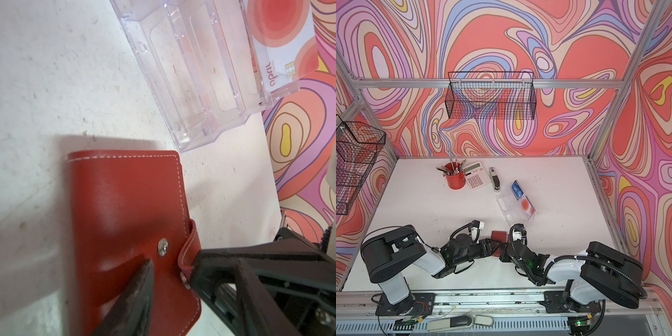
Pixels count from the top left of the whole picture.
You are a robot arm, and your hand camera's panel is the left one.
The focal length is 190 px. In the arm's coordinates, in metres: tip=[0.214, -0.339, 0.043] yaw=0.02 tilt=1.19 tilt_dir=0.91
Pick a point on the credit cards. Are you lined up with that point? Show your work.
Credit cards: at (281, 35)
Where the gripper would land if lowered straight down: (165, 270)
Gap right in the picture ≈ 0.046 m
Gap up in the picture ≈ 0.164 m
Picture right, in the arm's axes = (cos(yaw), sin(yaw)) = (cos(0.02), sin(0.02)) = (1.000, 0.020)
Picture up, in the arm's axes = (-sin(yaw), cos(yaw)) = (-0.020, 1.000)
Move = gap right × picture right + gap up × picture up = 0.046 × (1.000, 0.020) + 0.164 × (-0.020, 1.000) = (0.043, 0.165) m
Goal = tip + move = (0.214, -0.339) + (0.043, 0.165) = (0.257, -0.174) m
Length of the move = √(0.043² + 0.165²) = 0.171 m
Lined up (within 0.02 m)? 0.171 ≥ 0.02, so no
